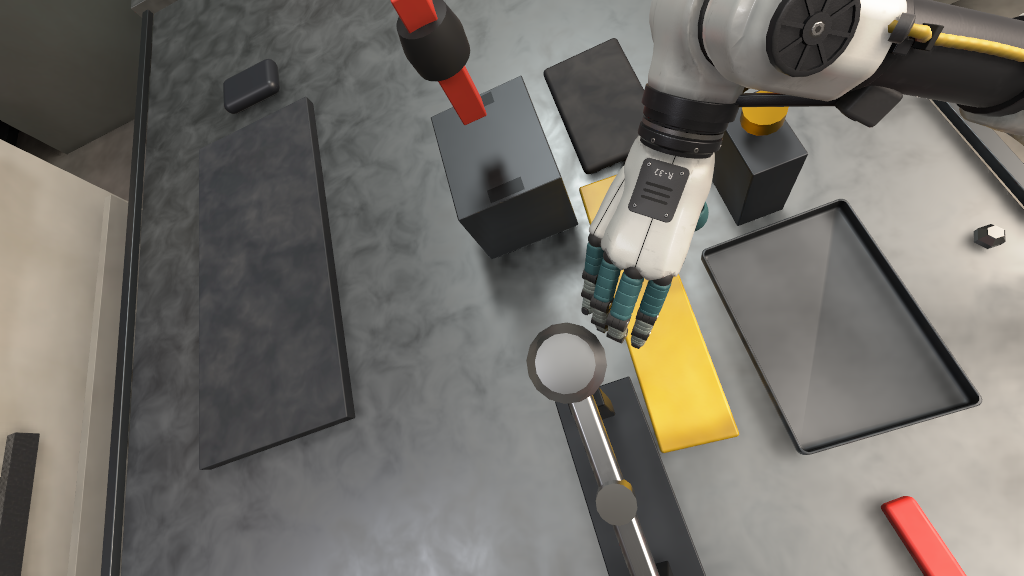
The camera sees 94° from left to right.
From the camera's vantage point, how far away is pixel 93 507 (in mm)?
1388

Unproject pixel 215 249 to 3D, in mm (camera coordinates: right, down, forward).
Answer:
(-539, -70, 869)

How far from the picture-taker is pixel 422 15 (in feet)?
1.417

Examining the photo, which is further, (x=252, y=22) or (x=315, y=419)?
(x=252, y=22)

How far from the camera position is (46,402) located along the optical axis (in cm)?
146.0

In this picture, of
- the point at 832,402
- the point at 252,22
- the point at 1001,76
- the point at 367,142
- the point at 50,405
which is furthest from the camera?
the point at 50,405

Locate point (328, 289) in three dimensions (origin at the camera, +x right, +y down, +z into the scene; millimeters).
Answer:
(-293, 2, 764)

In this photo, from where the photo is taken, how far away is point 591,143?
71.7 centimetres

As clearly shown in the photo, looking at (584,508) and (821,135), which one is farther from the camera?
(821,135)

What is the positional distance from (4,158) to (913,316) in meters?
2.441

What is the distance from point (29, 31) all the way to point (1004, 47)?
323.9cm

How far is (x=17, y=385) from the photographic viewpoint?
1.407 metres

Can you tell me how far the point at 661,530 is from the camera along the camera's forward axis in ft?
1.741

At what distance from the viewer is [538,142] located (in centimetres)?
60.8

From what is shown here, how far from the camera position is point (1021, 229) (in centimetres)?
53.7

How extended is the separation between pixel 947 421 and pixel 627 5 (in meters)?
0.736

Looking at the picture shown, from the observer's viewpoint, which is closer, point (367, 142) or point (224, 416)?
point (224, 416)

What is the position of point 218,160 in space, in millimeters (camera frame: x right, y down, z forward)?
(-583, -253, 950)

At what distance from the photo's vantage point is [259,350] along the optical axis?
764 mm

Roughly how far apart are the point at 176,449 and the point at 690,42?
90.9 cm

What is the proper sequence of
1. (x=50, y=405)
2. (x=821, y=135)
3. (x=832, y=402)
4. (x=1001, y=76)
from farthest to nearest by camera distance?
(x=50, y=405) > (x=821, y=135) > (x=832, y=402) > (x=1001, y=76)

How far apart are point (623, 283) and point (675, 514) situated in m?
0.314

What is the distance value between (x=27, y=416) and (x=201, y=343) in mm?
1116
